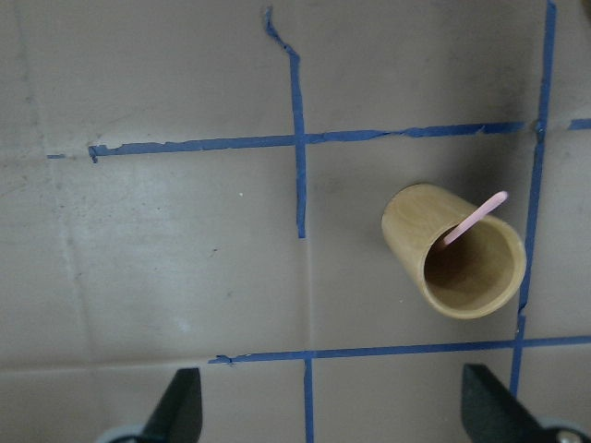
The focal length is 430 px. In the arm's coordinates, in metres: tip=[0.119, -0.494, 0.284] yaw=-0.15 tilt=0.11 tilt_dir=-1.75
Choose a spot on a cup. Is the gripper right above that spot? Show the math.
Cup: at (466, 279)
Spot straight below the gripper: (310, 221)
Error right in the image ≈ 0.135 m
Error up in the image ≈ -0.039 m
Image right, in the arm's axes = (cos(yaw), sin(yaw)) = (cos(-0.15), sin(-0.15)) = (0.989, -0.149)
Image up, in the arm's axes = (-sin(yaw), cos(yaw)) = (0.149, 0.989)
Move = error right × image right + error up × image up = 0.135 × (0.989, -0.149) + (-0.039) × (0.149, 0.989) = (0.128, -0.059) m
Target = tip + move = (0.119, -0.494) + (0.128, -0.059) = (0.247, -0.553) m
Length of the move = √(0.128² + (-0.059)²) = 0.141 m
Lined up (within 0.02 m)? 0.141 ≥ 0.02, so no
